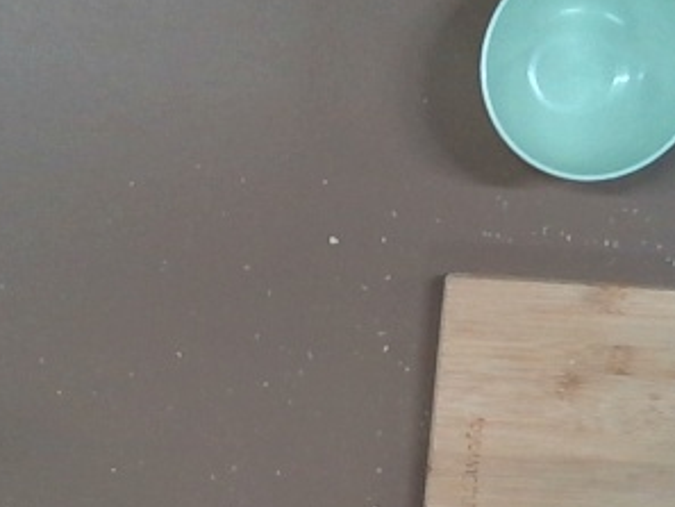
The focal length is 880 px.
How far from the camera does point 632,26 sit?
0.493 meters

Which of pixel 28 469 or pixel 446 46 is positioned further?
pixel 28 469

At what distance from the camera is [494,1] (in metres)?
0.521

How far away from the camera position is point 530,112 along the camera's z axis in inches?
20.20

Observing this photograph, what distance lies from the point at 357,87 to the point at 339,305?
13.2 centimetres

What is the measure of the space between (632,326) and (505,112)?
15.1 cm

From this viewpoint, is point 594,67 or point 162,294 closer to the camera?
point 594,67

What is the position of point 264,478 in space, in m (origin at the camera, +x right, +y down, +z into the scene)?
(-0.048, 0.148, 0.566)

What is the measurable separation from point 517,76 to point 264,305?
202mm

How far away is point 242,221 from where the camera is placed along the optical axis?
0.544m

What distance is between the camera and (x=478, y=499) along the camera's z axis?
1.797ft

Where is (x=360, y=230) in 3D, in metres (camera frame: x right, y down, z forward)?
(0.014, -0.013, 0.542)

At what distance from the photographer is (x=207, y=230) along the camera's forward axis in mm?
545

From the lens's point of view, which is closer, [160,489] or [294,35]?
[294,35]

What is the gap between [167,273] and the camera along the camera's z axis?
1.804ft

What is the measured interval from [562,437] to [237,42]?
31.0 cm

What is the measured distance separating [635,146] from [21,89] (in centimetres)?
35.8

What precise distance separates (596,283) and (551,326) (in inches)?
1.46

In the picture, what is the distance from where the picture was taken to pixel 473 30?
52.4cm

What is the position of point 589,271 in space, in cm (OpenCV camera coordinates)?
(15.4, 1.2, 53.9)

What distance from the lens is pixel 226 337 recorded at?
0.554 m
